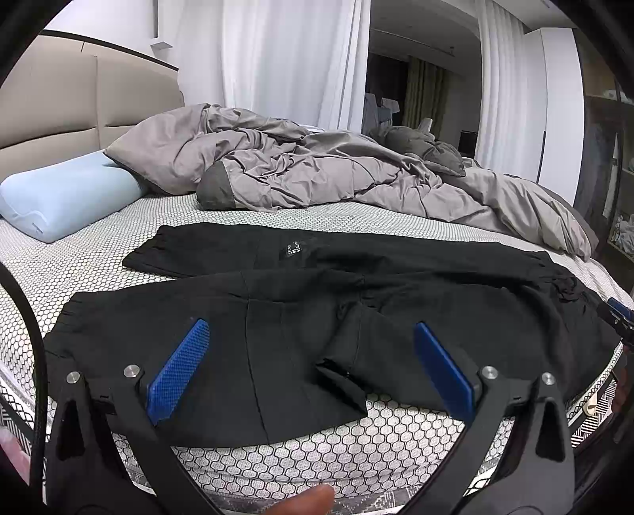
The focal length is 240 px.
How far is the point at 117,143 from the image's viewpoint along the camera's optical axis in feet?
1.891

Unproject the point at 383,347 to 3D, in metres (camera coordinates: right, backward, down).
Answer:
(0.062, -0.192, 0.084)

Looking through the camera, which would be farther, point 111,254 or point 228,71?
point 228,71

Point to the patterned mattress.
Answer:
(119, 254)

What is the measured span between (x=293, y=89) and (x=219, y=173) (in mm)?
1548

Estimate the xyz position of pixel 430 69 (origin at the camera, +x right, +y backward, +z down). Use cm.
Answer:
(229.2, -336.0, -348.8)

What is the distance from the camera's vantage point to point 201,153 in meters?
0.719

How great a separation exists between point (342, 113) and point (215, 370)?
200.5 centimetres

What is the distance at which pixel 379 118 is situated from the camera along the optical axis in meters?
3.550

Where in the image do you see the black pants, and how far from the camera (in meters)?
[301, 301], 0.266 meters

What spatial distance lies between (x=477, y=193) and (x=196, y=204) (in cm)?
98.4

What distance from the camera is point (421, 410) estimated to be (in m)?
0.152

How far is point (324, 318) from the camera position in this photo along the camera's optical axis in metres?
0.243

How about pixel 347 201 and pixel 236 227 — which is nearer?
pixel 236 227

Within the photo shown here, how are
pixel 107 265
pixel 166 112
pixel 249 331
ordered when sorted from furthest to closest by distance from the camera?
pixel 166 112, pixel 107 265, pixel 249 331

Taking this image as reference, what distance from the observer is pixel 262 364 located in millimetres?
180

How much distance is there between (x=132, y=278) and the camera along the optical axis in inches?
11.57

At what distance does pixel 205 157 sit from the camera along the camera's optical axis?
721mm

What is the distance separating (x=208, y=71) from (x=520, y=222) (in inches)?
93.92
